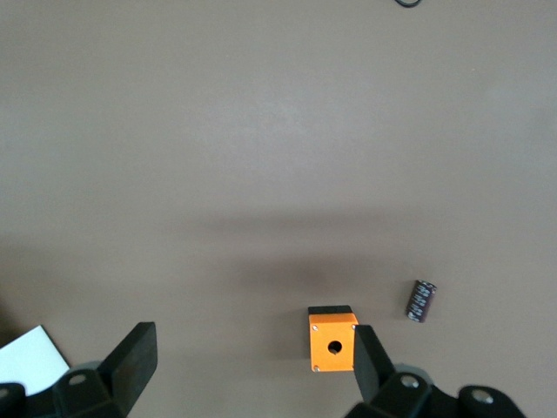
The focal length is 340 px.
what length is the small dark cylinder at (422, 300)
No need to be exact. 7 centimetres
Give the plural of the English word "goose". Geese
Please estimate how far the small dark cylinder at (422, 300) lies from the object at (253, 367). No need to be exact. 30 centimetres
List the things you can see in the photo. There is an orange and black block with a round hole, a small dark cylinder with pale writing, a flat white object, part of a dark loop and two black gripper fingers.
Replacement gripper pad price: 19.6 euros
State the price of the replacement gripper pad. The replacement gripper pad costs 19.6 euros.
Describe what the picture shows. A robot gripper's two black fingers reach over a plain greyish surface with an orange block, a small dark cylinder and a white object at the left edge.
